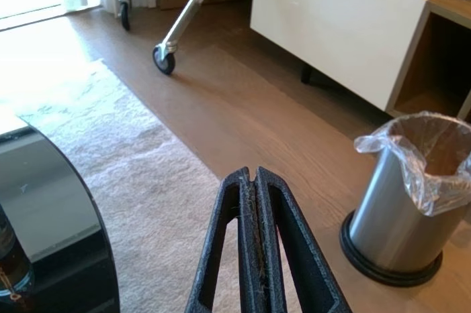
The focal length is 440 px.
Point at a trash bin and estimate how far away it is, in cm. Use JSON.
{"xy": [439, 155], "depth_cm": 89.5}
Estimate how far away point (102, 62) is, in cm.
158.9
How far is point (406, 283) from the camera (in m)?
0.950
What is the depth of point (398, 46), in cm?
109.8
